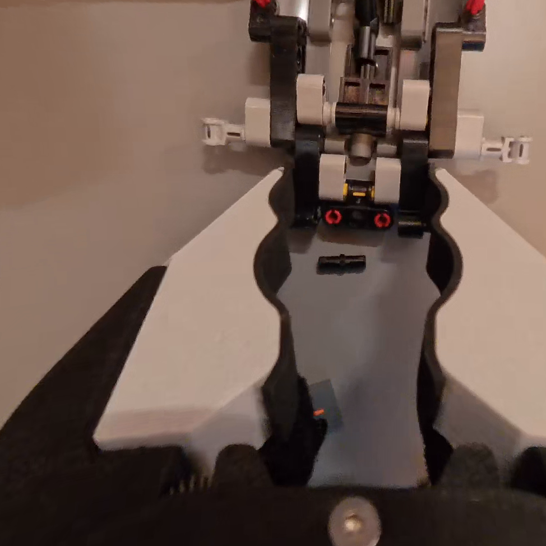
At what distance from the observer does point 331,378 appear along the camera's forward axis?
16.1 centimetres

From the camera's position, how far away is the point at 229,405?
2.80 inches

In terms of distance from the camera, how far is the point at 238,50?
0.515ft

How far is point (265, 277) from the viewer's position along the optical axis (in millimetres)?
99

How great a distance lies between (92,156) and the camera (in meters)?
0.171

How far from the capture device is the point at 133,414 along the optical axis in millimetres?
73

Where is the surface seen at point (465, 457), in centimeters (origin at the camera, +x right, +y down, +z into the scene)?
(2.6, 2.4, 5.9)

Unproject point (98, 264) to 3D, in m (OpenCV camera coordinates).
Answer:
(-0.057, -0.005, 0.174)

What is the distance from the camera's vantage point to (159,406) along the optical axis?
73mm

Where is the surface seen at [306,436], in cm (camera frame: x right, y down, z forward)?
(1.4, 5.4, 16.2)

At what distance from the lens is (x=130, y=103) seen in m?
0.166

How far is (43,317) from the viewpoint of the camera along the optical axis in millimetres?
179
